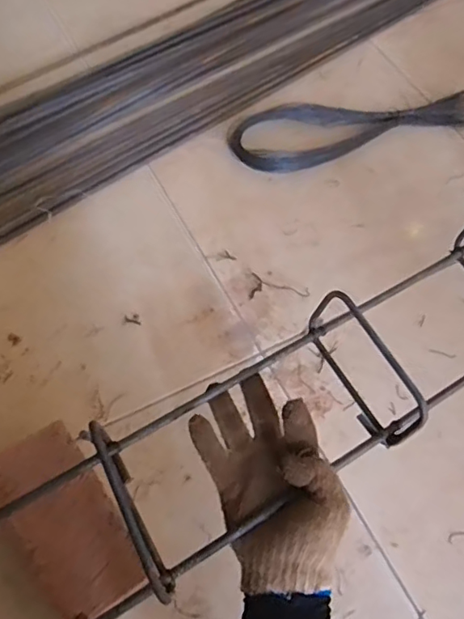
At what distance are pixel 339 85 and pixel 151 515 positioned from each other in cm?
76.6

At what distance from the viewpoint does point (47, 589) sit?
474 millimetres

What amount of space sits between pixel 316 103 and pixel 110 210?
1.306 feet

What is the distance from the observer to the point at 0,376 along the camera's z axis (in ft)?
2.139

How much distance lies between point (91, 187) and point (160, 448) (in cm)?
42.5

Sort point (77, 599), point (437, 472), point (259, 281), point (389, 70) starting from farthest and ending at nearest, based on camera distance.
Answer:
point (389, 70) > point (259, 281) > point (437, 472) > point (77, 599)

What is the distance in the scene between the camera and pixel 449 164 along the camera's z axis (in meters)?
0.884

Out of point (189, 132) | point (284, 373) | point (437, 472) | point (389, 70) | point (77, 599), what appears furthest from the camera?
point (389, 70)

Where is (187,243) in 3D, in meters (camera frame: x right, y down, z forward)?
(-0.064, -0.093, 0.770)

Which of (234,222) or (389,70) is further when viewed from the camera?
(389,70)

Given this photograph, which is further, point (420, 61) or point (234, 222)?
point (420, 61)

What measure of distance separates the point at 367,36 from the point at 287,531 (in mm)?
935

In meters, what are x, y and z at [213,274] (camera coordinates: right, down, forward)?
(-0.027, -0.048, 0.749)

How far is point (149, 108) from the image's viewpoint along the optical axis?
89.5 centimetres

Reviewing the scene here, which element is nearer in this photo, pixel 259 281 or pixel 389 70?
pixel 259 281

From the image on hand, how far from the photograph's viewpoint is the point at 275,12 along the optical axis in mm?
1025

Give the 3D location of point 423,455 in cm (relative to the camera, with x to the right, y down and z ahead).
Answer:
(22.2, 17.0, 61.8)

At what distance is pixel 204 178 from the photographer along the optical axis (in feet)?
2.732

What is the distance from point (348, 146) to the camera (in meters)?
0.875

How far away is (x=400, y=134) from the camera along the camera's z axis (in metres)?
0.898

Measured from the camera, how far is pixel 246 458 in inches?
18.47

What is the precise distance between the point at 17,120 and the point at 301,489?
28.89 inches

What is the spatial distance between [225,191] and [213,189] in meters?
0.017
